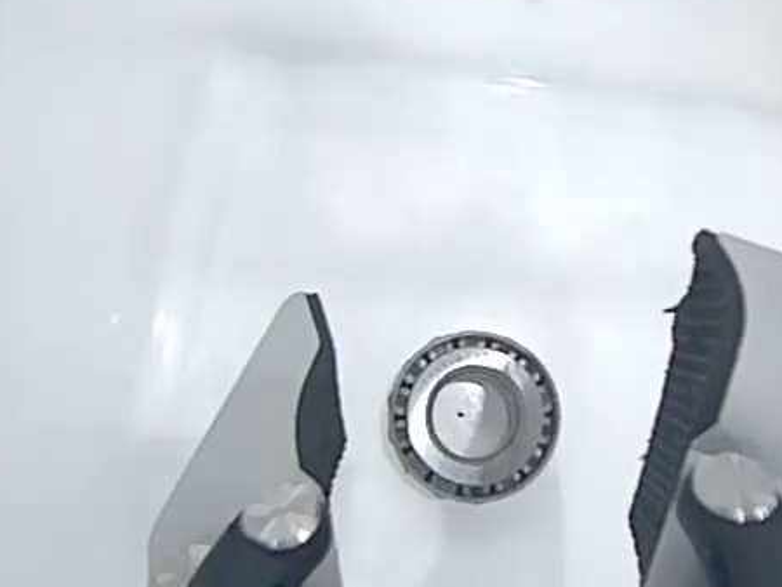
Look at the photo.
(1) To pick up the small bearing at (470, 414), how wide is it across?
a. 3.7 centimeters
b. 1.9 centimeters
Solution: a. 3.7 centimeters
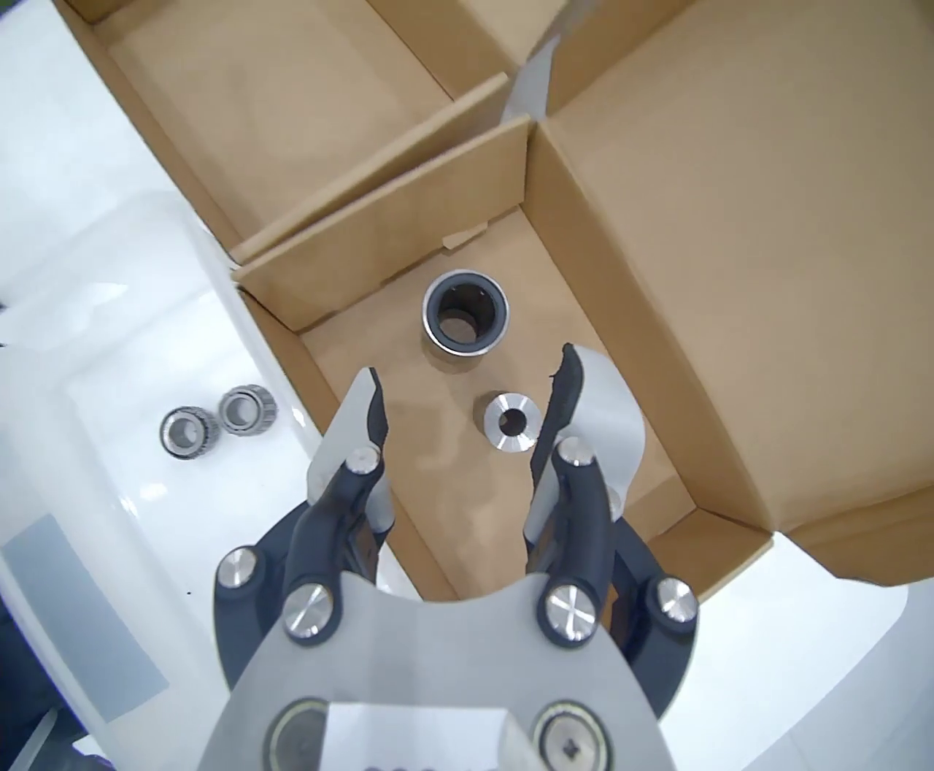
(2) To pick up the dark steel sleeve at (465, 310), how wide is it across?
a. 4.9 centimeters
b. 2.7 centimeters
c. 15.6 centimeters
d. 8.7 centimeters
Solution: a. 4.9 centimeters
